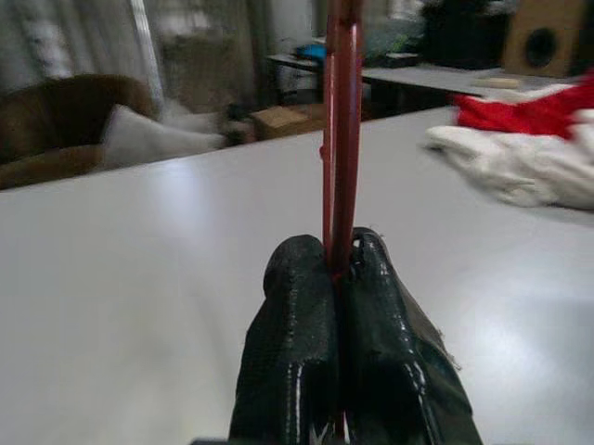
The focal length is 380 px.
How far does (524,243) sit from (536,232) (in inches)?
1.10

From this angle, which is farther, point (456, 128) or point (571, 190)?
point (456, 128)

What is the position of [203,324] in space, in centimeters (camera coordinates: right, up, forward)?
(-7.8, -8.1, 30.4)

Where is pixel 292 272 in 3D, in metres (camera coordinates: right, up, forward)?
(-0.002, -0.009, 0.073)

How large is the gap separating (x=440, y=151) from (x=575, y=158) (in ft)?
0.656

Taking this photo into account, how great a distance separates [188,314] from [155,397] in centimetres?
7.5

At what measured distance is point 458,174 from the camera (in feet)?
1.741

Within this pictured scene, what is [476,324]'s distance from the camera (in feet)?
0.948

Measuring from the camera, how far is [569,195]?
0.437m

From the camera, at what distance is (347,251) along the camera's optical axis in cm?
7.7

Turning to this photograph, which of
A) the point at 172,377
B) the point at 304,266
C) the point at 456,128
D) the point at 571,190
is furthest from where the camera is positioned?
the point at 456,128

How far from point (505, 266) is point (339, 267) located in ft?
1.064

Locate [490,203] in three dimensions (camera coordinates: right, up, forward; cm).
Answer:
(22.5, 2.3, 45.2)

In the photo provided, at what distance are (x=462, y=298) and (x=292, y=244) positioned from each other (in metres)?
0.271

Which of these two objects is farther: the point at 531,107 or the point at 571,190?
the point at 531,107

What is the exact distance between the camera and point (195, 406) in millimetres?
243

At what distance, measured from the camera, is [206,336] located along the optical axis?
0.292 meters

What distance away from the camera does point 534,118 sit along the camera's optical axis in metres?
0.714

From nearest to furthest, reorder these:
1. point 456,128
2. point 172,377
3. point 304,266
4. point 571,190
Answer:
point 304,266, point 172,377, point 571,190, point 456,128

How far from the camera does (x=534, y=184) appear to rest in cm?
45.8

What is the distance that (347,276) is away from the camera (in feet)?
0.251

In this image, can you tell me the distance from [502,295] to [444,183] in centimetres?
22.8
